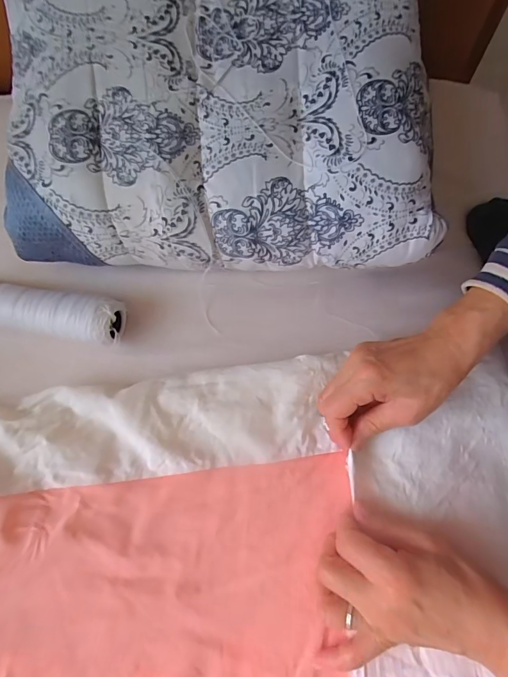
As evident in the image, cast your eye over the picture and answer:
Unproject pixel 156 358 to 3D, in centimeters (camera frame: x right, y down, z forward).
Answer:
(-8.6, 1.6, 36.1)

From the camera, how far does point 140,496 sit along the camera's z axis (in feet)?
1.058

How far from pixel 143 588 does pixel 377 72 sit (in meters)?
0.409

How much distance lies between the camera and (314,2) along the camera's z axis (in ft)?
0.895

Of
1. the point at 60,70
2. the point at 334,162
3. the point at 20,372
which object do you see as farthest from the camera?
the point at 20,372

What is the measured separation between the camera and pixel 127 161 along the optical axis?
292 millimetres

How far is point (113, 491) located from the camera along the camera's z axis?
0.323 m

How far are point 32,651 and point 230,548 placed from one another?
0.146 metres

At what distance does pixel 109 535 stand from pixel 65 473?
0.058m

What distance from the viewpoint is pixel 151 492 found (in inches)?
12.73

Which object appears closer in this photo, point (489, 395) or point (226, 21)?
point (226, 21)

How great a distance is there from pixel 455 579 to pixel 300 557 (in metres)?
0.109

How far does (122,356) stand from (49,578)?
0.170 m

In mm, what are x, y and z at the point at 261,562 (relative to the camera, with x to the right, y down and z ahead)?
(6, 169, 312)

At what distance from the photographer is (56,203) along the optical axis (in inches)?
11.79

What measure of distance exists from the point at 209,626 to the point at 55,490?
0.506ft

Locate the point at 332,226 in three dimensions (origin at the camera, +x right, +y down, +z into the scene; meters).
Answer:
(0.059, -0.083, 0.285)

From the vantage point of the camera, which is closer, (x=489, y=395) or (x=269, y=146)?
(x=269, y=146)

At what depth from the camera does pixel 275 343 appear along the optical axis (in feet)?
1.172

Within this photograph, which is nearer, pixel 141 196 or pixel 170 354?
pixel 141 196

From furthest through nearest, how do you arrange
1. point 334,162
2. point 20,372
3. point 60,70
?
point 20,372 → point 60,70 → point 334,162

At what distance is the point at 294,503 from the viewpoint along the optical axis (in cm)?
31.5

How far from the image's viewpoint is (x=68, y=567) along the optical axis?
12.16 inches
